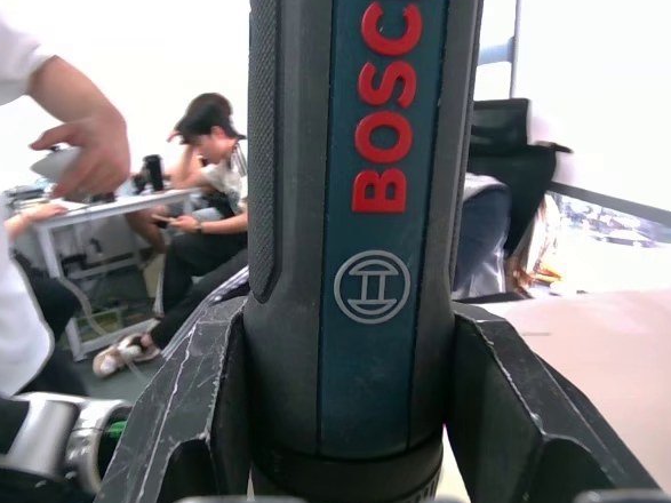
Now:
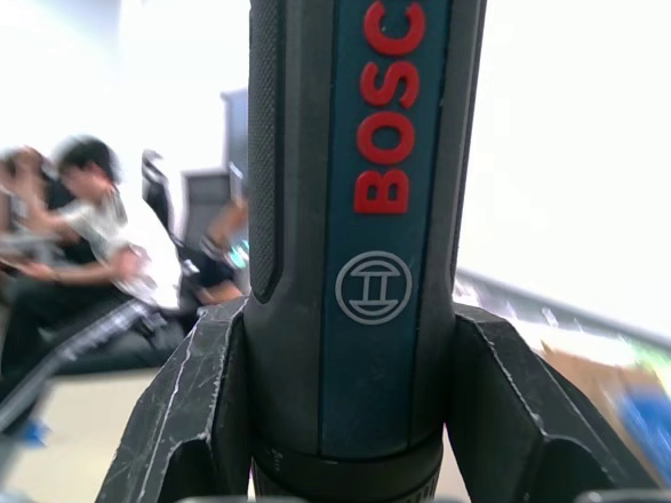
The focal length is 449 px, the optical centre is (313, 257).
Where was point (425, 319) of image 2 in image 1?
on the gripper
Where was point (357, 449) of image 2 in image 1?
on the gripper
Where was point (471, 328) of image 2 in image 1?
on the gripper
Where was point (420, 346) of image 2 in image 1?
on the gripper
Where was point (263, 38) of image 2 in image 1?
on the gripper
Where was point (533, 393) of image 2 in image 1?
on the gripper
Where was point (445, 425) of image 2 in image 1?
on the gripper
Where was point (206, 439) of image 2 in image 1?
on the gripper
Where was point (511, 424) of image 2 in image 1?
on the gripper
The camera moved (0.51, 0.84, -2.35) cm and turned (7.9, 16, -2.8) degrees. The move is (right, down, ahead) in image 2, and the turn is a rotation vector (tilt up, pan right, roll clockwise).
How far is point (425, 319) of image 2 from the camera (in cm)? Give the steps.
In image 1: it moves with the camera, so can't triangulate
Depth ≈ 7.1 cm
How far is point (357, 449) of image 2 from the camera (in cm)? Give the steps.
In image 1: it moves with the camera, so can't triangulate
Depth ≈ 7.5 cm
